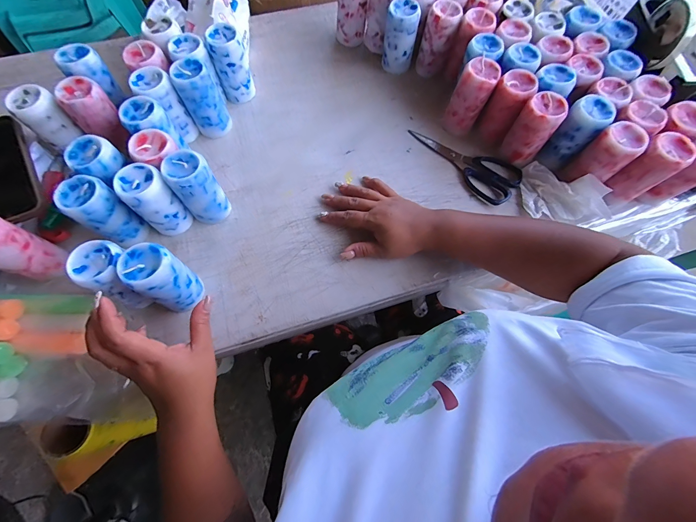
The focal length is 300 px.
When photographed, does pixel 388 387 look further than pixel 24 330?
No

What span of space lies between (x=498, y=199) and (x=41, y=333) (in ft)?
2.008

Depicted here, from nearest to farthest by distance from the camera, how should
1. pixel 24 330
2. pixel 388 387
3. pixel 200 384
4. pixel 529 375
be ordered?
1. pixel 529 375
2. pixel 388 387
3. pixel 200 384
4. pixel 24 330

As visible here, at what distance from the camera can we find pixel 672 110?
38.9 cm

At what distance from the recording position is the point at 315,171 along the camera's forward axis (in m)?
0.465

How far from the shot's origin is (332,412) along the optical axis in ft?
0.836

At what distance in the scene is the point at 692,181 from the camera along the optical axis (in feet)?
1.288

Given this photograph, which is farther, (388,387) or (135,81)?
(135,81)

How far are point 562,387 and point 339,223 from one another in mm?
294

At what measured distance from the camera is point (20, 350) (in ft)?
1.134

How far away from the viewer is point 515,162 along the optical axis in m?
0.467

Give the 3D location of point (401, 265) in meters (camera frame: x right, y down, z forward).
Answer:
(0.072, 0.006, 0.407)

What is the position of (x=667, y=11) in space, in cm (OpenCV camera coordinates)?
(45.6, -35.6, 43.6)

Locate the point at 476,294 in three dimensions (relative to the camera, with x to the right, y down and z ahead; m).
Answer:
(0.186, 0.048, 0.440)

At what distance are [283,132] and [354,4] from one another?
0.794 feet

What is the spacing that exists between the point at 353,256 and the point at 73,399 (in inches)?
14.52

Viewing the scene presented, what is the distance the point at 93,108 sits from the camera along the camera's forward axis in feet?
1.282

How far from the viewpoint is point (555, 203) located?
441mm

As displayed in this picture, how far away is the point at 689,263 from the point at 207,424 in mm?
889

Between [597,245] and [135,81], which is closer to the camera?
[597,245]

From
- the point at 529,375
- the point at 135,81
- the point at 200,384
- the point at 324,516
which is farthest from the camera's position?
the point at 135,81

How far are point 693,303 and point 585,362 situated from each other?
134mm

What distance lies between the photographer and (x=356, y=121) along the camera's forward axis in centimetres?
50.6
